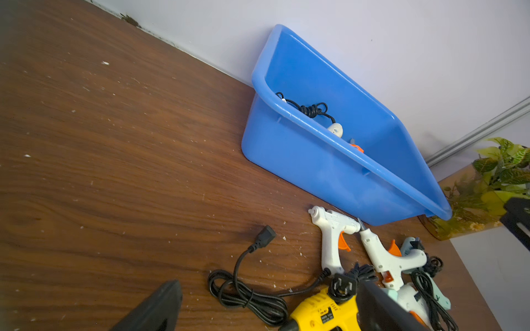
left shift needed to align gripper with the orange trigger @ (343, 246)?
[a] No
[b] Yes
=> a
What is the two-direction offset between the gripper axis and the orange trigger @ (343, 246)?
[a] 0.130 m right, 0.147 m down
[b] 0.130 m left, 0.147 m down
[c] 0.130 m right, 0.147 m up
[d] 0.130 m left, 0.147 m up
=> a
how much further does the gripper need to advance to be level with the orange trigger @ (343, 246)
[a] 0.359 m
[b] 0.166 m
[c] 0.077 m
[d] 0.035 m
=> b
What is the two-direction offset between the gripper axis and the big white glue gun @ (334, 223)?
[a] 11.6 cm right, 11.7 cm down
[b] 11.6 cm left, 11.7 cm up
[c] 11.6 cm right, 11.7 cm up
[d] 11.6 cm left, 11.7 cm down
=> a
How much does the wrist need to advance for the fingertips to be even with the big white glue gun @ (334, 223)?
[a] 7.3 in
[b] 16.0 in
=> a
